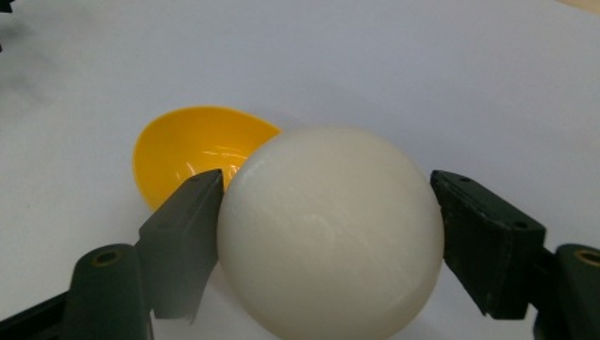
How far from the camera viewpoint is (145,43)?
30.3 centimetres

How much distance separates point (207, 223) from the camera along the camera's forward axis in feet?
0.26

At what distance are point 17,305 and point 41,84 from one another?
0.669 ft

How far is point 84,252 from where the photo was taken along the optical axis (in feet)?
0.69

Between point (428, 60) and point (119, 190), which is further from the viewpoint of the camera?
point (428, 60)

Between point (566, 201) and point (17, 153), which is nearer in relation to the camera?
point (566, 201)

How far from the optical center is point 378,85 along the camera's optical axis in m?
0.25

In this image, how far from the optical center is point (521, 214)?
0.07m

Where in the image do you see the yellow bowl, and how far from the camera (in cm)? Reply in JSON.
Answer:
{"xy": [194, 152], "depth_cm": 19.7}

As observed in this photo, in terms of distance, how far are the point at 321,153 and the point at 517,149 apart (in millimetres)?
194

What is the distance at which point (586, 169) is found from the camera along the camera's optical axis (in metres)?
0.20

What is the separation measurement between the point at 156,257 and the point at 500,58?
0.28 meters

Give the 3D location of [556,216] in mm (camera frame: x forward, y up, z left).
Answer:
(189, -29, -159)

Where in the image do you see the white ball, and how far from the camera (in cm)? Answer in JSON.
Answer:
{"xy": [329, 230], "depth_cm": 7.4}

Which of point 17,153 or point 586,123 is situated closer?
point 586,123

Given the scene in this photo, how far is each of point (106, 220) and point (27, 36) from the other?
259 mm

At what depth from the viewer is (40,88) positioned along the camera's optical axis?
29.0 cm

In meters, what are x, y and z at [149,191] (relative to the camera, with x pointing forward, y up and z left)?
(0.169, -0.012, 0.083)

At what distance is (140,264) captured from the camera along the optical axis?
67 millimetres
